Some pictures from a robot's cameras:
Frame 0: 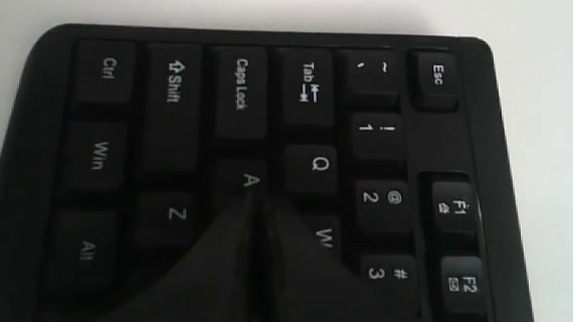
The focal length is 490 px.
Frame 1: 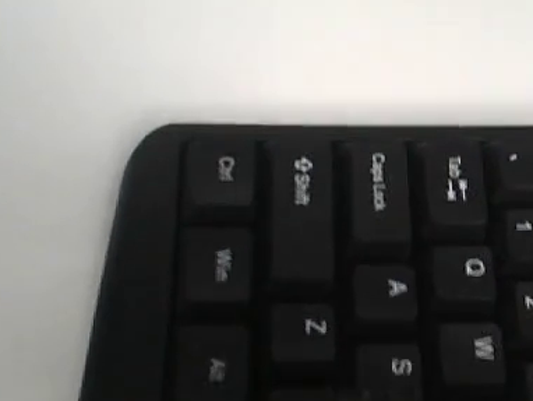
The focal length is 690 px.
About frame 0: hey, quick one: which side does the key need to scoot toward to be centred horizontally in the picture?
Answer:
right
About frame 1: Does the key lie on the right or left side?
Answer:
right
